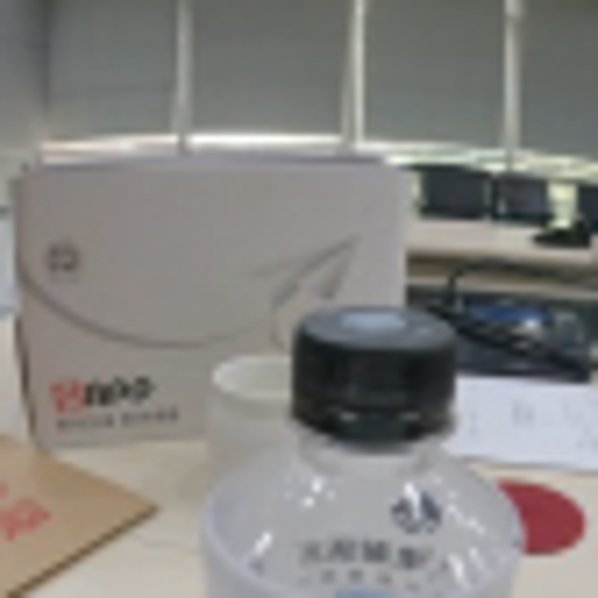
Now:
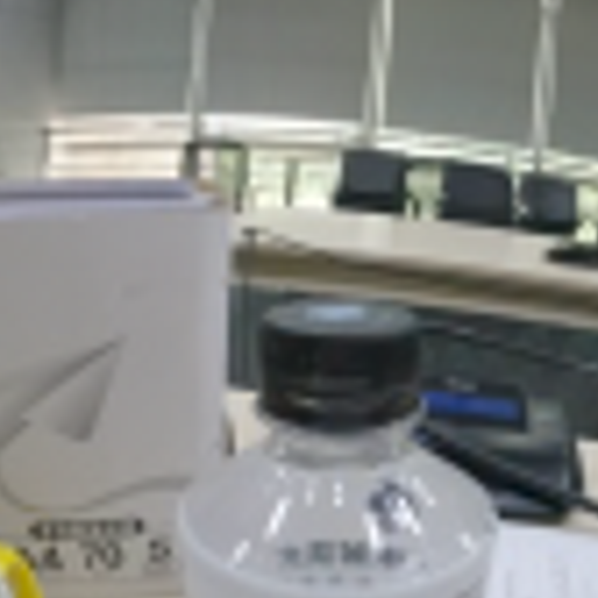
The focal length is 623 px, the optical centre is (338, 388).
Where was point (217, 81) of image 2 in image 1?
[201, 102]
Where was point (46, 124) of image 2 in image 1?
[39, 149]
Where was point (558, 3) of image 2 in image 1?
[522, 9]
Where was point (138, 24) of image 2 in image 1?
[123, 50]
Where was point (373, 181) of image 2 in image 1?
hidden
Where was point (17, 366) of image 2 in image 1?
[294, 254]
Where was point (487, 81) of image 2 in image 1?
[458, 89]
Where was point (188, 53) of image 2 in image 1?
[173, 75]
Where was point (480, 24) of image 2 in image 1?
[449, 35]
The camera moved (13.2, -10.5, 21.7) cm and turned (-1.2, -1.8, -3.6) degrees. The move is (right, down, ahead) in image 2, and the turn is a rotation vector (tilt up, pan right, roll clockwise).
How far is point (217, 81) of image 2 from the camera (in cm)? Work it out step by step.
Same point in image 1: (201, 102)
Lens distortion: too large to triangulate
Depth by eye ~ 444.8 cm
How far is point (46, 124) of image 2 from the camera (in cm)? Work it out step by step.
Same point in image 1: (39, 149)
Lens distortion: too large to triangulate
Depth by eye ~ 431.8 cm
